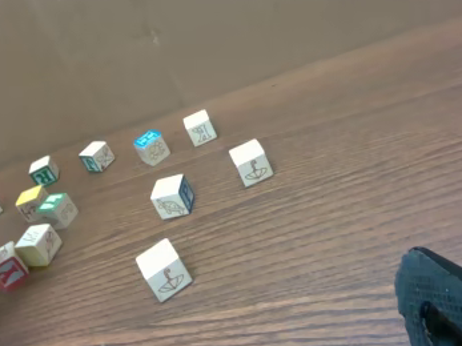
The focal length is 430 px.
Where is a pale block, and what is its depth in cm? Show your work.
Pixel: (167, 277)
Edges: (149, 248), (178, 292)
Apparent size = √((178 − 149)² + (292 − 248)²) = 53 px
Actual size ≈ 4.0 cm
Depth = focal length × actual size ÷ apparent size = 430 × 4.0 ÷ 53 = 32.5 cm
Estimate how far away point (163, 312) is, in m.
0.331
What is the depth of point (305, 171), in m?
0.405
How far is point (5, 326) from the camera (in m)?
0.392
